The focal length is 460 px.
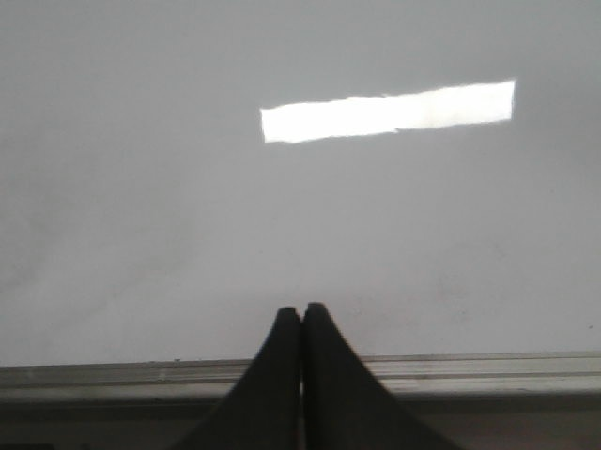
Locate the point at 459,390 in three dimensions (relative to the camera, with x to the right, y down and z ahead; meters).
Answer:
(0.073, 0.083, 0.218)

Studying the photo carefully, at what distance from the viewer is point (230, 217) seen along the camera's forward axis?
0.261 m

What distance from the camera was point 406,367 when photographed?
22.8 centimetres

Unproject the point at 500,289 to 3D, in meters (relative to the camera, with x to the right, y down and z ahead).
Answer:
(0.100, 0.037, 0.234)

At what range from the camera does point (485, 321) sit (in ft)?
0.759

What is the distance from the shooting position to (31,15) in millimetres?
314

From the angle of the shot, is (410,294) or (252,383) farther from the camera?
(410,294)

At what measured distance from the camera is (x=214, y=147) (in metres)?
0.274

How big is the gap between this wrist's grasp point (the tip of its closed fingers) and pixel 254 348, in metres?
0.132

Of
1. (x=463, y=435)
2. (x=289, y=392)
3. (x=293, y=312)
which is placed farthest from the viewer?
(x=463, y=435)

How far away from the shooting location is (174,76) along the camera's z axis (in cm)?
28.9

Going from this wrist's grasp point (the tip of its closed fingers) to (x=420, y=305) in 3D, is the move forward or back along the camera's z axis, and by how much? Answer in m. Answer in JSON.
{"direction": "forward", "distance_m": 0.120}

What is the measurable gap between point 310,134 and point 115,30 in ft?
0.493

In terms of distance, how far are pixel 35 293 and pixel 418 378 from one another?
21.4cm

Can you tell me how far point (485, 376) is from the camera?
8.69 inches

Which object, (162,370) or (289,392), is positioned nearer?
(289,392)

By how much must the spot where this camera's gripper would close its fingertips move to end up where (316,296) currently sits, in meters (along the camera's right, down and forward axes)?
(0.006, 0.011, 0.127)

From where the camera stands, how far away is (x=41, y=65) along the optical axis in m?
0.303

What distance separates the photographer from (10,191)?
282mm

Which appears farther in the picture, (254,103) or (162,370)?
(254,103)

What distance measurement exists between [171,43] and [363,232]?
17.3 centimetres

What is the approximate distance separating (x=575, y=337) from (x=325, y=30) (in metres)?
0.219

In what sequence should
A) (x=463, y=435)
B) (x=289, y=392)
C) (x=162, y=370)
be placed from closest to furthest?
1. (x=289, y=392)
2. (x=463, y=435)
3. (x=162, y=370)

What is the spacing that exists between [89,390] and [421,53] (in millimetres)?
262

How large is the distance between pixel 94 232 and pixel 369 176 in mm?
162

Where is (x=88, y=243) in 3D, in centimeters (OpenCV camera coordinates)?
(-12.4, 1.6, 26.7)

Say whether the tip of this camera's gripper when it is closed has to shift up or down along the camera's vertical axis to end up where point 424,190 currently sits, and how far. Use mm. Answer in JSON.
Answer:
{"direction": "up", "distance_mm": 45}
